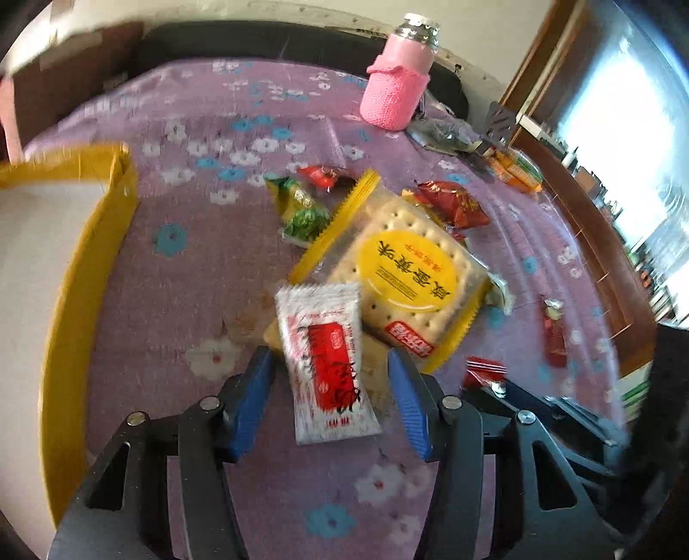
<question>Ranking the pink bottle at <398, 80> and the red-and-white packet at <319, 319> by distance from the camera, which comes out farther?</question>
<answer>pink bottle</answer>
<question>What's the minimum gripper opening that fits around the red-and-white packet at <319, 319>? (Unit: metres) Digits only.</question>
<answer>0.033</answer>
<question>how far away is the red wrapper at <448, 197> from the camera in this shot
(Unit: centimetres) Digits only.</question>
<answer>21.9</answer>
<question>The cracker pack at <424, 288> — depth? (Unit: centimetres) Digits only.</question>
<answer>13.4</answer>
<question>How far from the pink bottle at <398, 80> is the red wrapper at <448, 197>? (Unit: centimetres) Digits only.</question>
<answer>19.1</answer>
